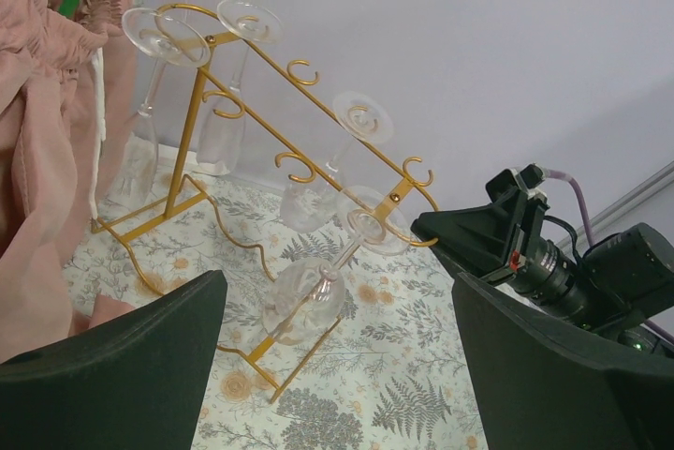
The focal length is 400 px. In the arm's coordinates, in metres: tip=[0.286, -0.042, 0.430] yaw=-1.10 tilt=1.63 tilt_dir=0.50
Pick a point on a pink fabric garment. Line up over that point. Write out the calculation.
Pink fabric garment: pixel (21, 94)
Spot straight below the gripper: below the image
Gap right in the image ≈ -0.143 m
Gap up in the image ≈ 0.074 m
Image right, in the arm's axes = (cos(yaw), sin(yaw)) = (cos(-1.10), sin(-1.10)) = (0.454, -0.891)
Image up, in the arm's axes = (-sin(yaw), cos(yaw)) = (0.891, 0.454)
Move = gap right · image right + gap up · image up = -0.143 · (0.454, -0.891) + 0.074 · (0.891, 0.454) = (0.001, 0.161) m
Target = tip + move = (0.286, -0.042) + (0.001, 0.161) = (0.287, 0.119) m
Distance to move = √(0.001² + 0.161²) = 0.161 m
Lined up before moving (within 0.02 m)? 0.161 ≥ 0.02, so no
